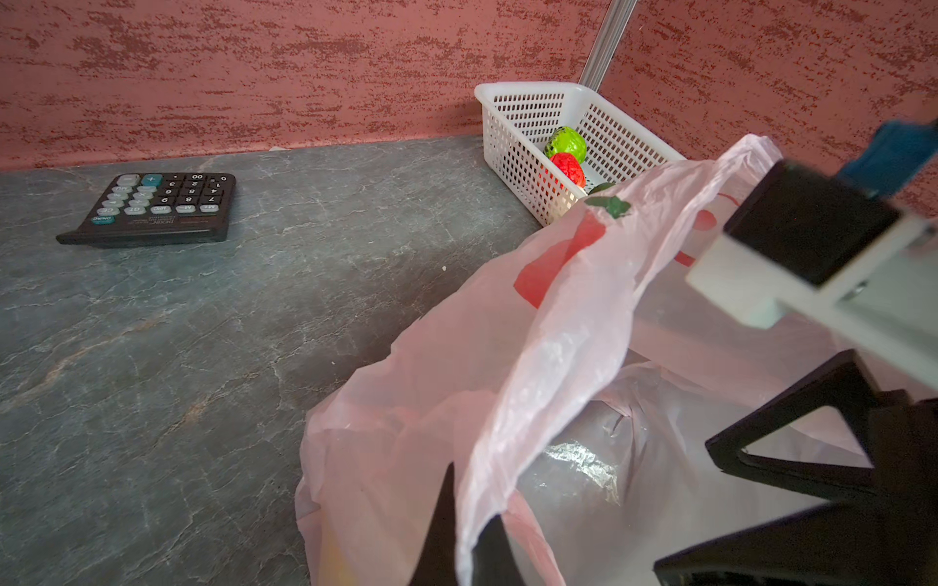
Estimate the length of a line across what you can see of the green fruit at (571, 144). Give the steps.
Physical size ≈ 6.7 cm
Edge pixels: (548, 140), (586, 147)
Size in the image = √((586 − 548)² + (147 − 140)²) = 39 px
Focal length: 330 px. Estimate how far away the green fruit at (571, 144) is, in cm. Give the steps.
Depth = focal length × physical size / size in the image = 330 × 6.7 / 39 = 56.7 cm
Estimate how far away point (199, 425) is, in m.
0.262
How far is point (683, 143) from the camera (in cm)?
61.2
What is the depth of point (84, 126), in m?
0.395
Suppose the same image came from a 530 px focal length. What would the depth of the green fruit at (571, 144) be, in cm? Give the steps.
Depth = focal length × physical size / size in the image = 530 × 6.7 / 39 = 91.1 cm
